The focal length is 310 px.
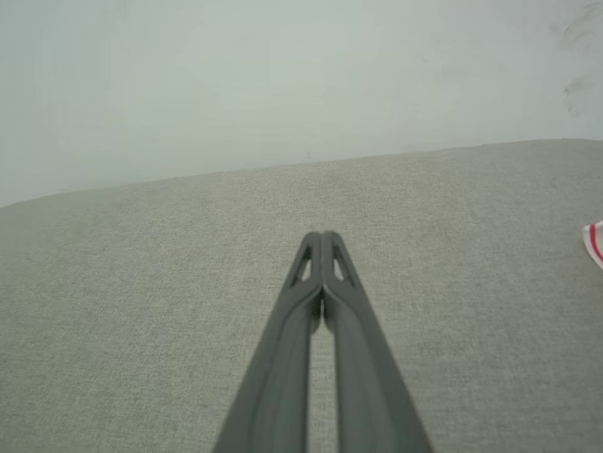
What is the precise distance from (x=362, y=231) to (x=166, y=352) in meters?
0.186

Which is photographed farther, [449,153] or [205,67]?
[205,67]

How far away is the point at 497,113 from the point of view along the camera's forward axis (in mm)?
516

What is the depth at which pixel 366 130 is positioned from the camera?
57.0 centimetres

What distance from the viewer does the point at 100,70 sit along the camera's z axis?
0.585 m

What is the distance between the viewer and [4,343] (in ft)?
0.875

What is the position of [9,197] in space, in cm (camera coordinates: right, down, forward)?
(-76.6, -7.5, 82.2)

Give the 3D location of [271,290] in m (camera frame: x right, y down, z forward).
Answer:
(-0.024, 0.051, 0.249)

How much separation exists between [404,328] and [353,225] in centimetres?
11.8

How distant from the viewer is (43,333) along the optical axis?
26.5 cm

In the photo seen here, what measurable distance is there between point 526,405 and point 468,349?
0.127ft

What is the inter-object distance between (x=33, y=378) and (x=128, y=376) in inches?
3.27

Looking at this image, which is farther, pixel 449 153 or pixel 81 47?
pixel 81 47

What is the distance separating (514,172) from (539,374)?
0.240 metres

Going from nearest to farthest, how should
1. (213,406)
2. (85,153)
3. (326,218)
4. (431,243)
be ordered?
(213,406)
(431,243)
(326,218)
(85,153)

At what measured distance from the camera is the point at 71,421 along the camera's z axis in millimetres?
202

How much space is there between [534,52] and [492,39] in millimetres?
72

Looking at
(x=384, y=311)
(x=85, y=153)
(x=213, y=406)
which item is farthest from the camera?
(x=85, y=153)

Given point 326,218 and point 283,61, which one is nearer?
point 326,218

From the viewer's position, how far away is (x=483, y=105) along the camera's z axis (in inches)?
20.13

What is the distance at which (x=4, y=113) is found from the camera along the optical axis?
671mm

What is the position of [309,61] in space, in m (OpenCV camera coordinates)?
(0.013, -0.280, 0.520)

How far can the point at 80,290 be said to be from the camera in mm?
299
